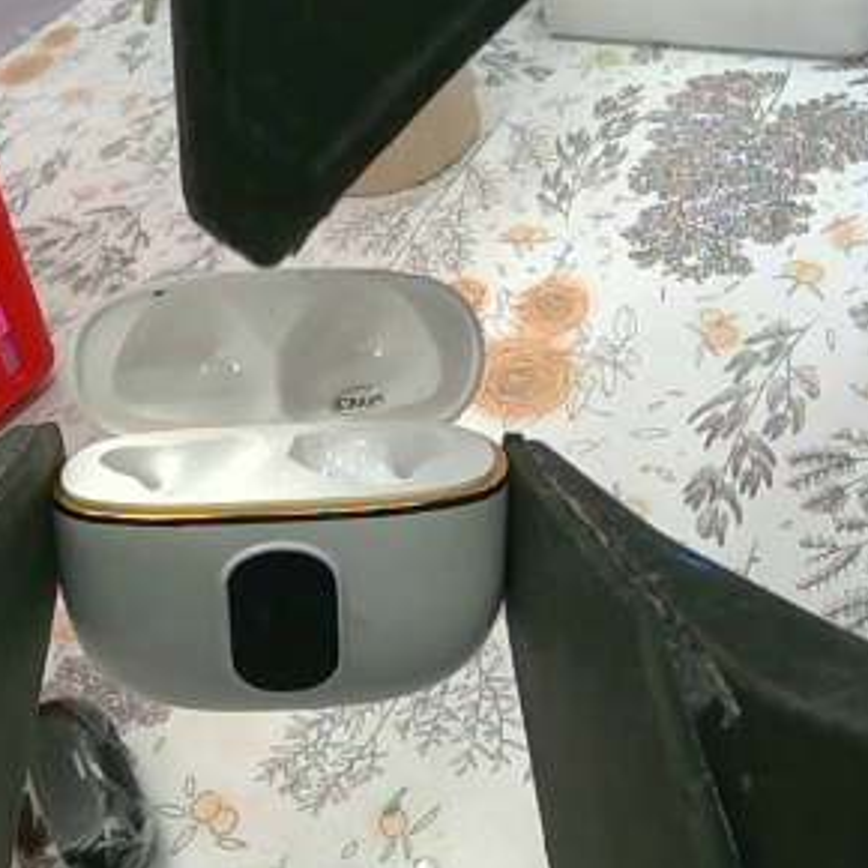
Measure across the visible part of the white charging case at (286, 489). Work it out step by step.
Real span ≈ 5.0 cm
Edge pixels: (58, 489), (504, 489)
Apparent span = 504 − 58 = 446 px
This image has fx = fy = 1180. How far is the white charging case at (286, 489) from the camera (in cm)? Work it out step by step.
Depth = focal length × real span / apparent span = 1180 × 5.0 / 446 = 13.2 cm
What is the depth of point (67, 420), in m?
0.502
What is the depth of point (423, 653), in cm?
13.3
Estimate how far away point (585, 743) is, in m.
0.103
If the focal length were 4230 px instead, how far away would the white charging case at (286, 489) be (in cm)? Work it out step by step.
Depth = focal length × real span / apparent span = 4230 × 5.0 / 446 = 47.4 cm
